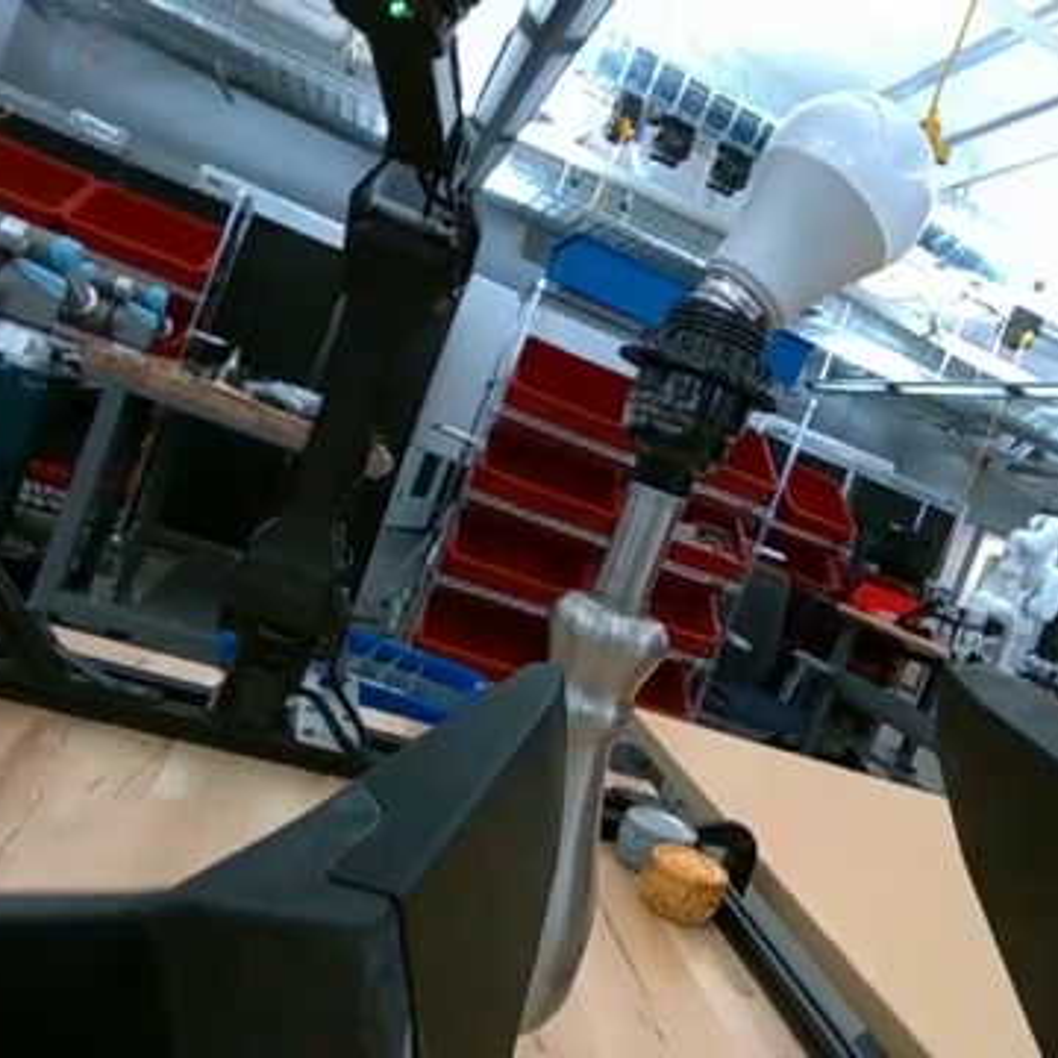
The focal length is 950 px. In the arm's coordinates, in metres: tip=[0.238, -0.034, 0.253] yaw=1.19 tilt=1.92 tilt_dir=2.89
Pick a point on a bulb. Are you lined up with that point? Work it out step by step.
Bulb: pixel (830, 180)
Where the gripper would land if lowered vertically: below the image
Offset right in the image ~ -0.006 m
Offset up in the image ~ 0.182 m
Image right, in the arm's axes = (cos(yaw), sin(yaw)) = (cos(1.19), sin(1.19)) = (0.372, 0.928)
Image up, in the arm's axes = (-sin(yaw), cos(yaw)) = (-0.928, 0.372)
Move = offset right * image right + offset up * image up = -0.006 * (0.372, 0.928) + 0.182 * (-0.928, 0.372) = (-0.171, 0.062) m
Target = tip + move = (0.238, -0.034) + (-0.171, 0.062) = (0.067, 0.028) m
Length of the move = sqrt((-0.171)**2 + 0.062**2) = 0.182 m
Lined up (within 0.02 m)? 0.182 >= 0.02, so no
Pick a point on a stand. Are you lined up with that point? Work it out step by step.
Stand: pixel (595, 747)
Where the gripper would land if lowered vertically: below the image
Offset right in the image ~ -0.016 m
Offset up in the image ~ 0.190 m
Image right, in the arm's axes = (cos(yaw), sin(yaw)) = (cos(1.19), sin(1.19)) = (0.372, 0.928)
Image up, in the arm's axes = (-sin(yaw), cos(yaw)) = (-0.928, 0.372)
Move = offset right * image right + offset up * image up = -0.016 * (0.372, 0.928) + 0.190 * (-0.928, 0.372) = (-0.182, 0.056) m
Target = tip + move = (0.238, -0.034) + (-0.182, 0.056) = (0.056, 0.022) m
Length of the move = sqrt((-0.182)**2 + 0.056**2) = 0.190 m
Lined up (within 0.02 m)? 0.190 >= 0.02, so no
